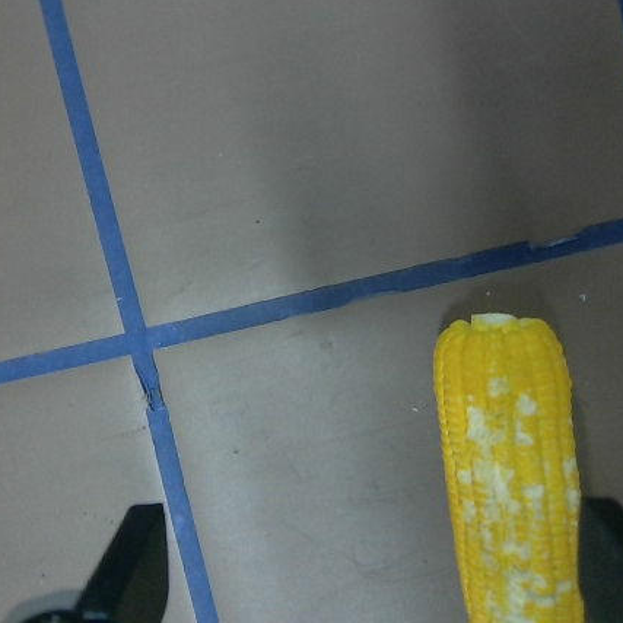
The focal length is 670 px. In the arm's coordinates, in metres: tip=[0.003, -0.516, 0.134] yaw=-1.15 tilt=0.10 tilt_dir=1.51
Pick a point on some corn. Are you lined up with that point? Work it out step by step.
Corn: at (501, 366)
Going straight down, the gripper lands at: (372, 388)
Offset right in the image ≈ 0.047 m
Offset up in the image ≈ 0.019 m
Image right, in the arm's axes = (cos(yaw), sin(yaw)) = (cos(-1.15), sin(-1.15)) = (0.408, -0.913)
Image up, in the arm's axes = (-sin(yaw), cos(yaw)) = (0.913, 0.408)
Move = offset right × image right + offset up × image up = 0.047 × (0.408, -0.913) + 0.019 × (0.913, 0.408) = (0.037, -0.035) m
Goal = tip + move = (0.003, -0.516) + (0.037, -0.035) = (0.040, -0.551) m
Length of the move = √(0.037² + (-0.035)²) = 0.051 m
Lined up (within 0.02 m)? 0.051 ≥ 0.02, so no
